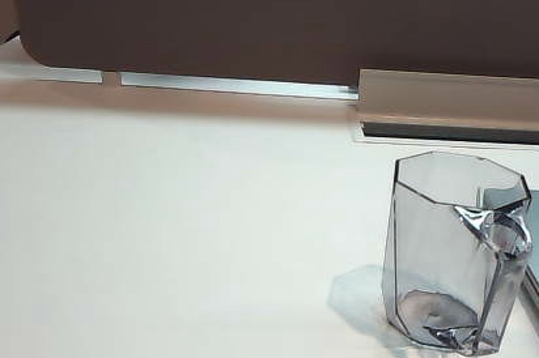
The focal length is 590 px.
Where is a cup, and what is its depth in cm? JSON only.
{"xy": [459, 238], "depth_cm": 31.1}
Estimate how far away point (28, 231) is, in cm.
44.9
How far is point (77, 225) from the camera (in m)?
0.462
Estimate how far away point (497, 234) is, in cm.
30.4
